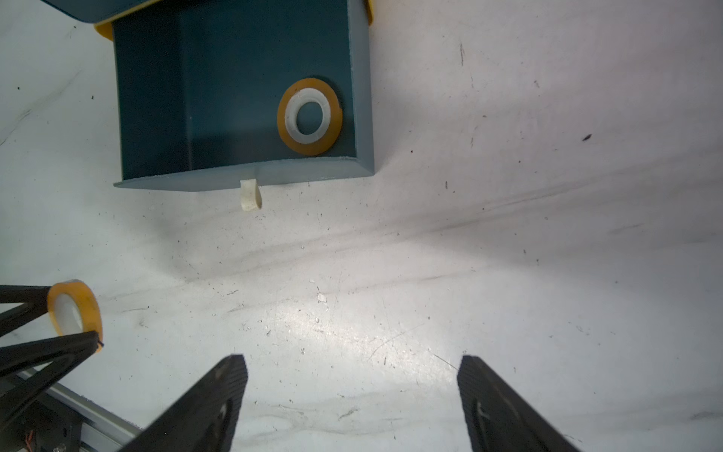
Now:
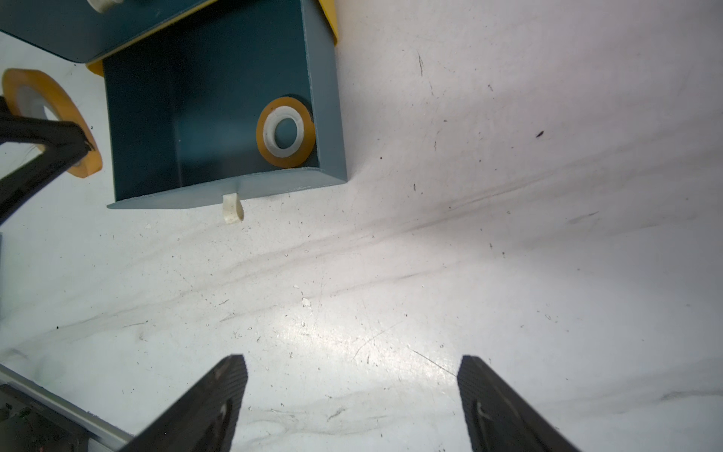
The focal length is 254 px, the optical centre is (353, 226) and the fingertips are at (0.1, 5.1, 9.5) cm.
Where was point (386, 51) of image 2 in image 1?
[424, 36]
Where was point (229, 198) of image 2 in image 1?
[247, 184]
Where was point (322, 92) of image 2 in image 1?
[360, 76]
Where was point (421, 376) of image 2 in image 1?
[440, 381]
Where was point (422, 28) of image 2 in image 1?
[465, 14]
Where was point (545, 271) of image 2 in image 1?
[580, 281]
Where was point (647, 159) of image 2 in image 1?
[701, 171]
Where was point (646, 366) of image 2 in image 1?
[679, 384]
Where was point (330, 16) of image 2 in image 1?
out of view
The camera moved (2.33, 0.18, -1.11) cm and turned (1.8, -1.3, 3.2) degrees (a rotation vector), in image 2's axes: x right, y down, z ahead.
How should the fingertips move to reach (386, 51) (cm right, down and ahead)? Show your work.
In image 1: (424, 36)
Lens distortion: small
Corrected for the turn = (424, 36) rotated by (-1.8, 1.3, -3.2) degrees = (418, 43)
Disparity in x = 418 - 386 = 32 px
Pixels from centre = 418 - 353 = 65 px
Depth = (focal length · move right - pixels from centre · move ahead) / disparity = (254 · 2.33 - 65 · (-1.11)) / 32 = (591.82 - (-72.15)) / 32 = 663.97 / 32 = 20.7 cm
Right of the camera ≈ 2.7 cm
Down from the camera ≈ -13.3 cm
Offset = (right, down, depth) - fingertips = (2.7, -13.3, 20.7) - (0.1, 5.1, 9.5) = (2.6, -18.4, 11.2) cm
If I closed now, would that point be between the fingertips? no
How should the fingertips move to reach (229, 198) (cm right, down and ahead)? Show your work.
In image 1: (247, 184)
Lens distortion: small
Corrected for the turn = (247, 184) rotated by (-1.8, 1.3, -3.2) degrees = (252, 198)
Disparity in x = 252 - 229 = 23 px
Pixels from centre = 252 - 353 = -101 px
Depth = (focal length · move right - pixels from centre · move ahead) / disparity = (254 · 2.33 - (-101) · (-1.11)) / 23 = (591.82 - 112.11) / 23 = 479.71 / 23 = 20.9 cm
Right of the camera ≈ -10.2 cm
Down from the camera ≈ -2.1 cm
Offset = (right, down, depth) - fingertips = (-10.2, -2.1, 20.9) - (0.1, 5.1, 9.5) = (-10.3, -7.2, 11.4) cm
If I closed now, would that point be between the fingertips? no
